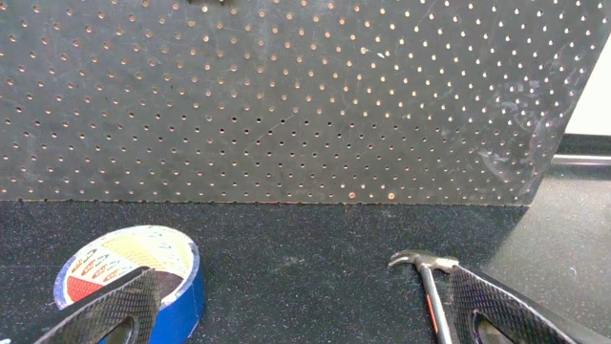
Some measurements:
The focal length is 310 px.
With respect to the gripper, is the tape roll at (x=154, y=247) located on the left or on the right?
left
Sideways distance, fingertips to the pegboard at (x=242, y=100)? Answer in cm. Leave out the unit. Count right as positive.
-6.7
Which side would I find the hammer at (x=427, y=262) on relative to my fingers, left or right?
right
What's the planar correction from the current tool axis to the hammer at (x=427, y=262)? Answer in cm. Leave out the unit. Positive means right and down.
(11.7, 14.5)
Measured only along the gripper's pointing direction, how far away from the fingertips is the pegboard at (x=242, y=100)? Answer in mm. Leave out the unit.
243
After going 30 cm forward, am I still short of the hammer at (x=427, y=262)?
no
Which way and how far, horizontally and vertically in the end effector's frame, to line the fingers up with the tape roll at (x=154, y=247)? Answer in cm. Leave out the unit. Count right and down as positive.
(-12.6, 10.0)
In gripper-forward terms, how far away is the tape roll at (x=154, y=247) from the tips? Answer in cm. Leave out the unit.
12.3
